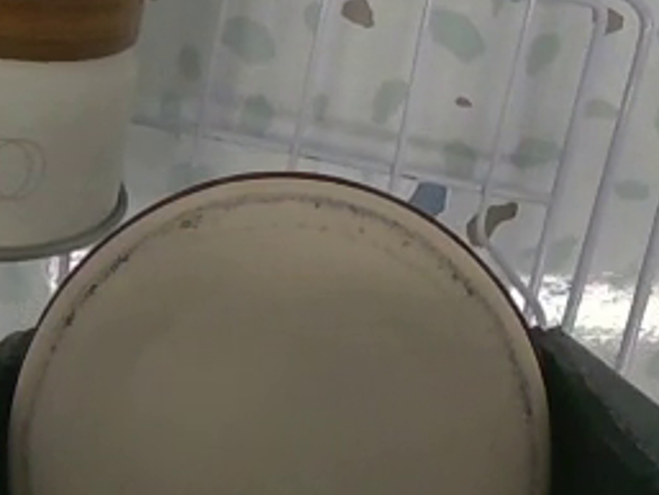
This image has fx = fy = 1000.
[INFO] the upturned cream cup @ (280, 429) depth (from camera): 4.5 in.
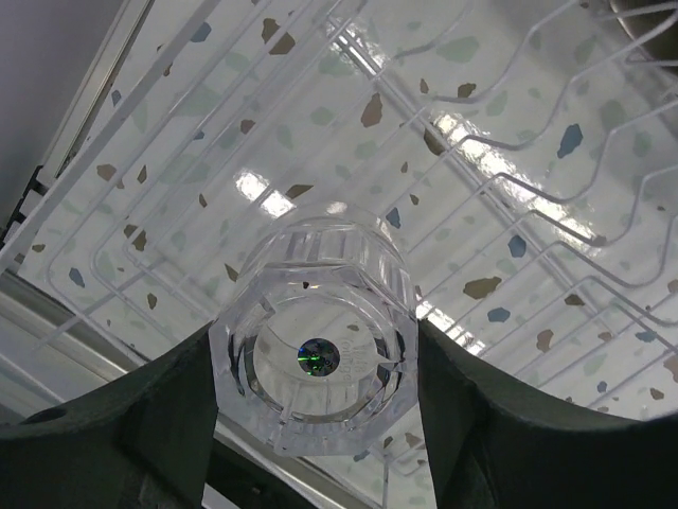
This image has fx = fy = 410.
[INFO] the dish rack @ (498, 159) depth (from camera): 10.3 in.
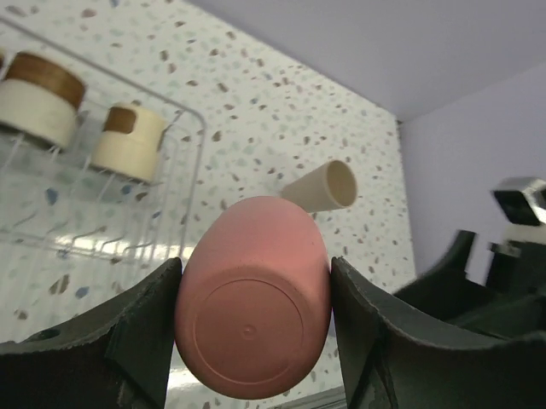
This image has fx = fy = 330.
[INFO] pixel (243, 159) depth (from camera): 24.0 in.
